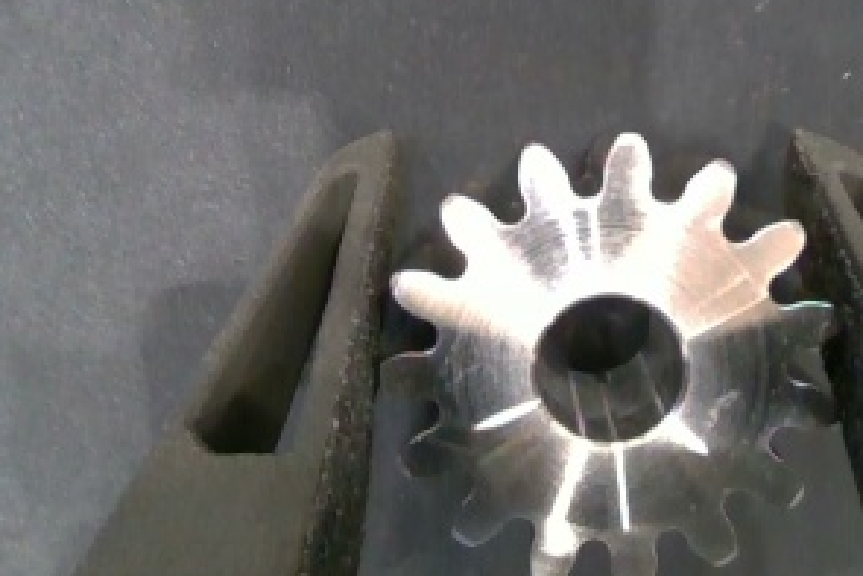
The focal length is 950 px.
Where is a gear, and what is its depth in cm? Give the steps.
Pixel: (609, 384)
Edge pixels: (608, 156), (608, 545)
Apparent size = 545 − 156 = 389 px
True size ≈ 4.2 cm
Distance = focal length × true size / apparent size = 950 × 4.2 / 389 = 10.3 cm
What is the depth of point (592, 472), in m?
0.10
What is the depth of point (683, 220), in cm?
10.2
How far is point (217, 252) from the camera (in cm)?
13.3
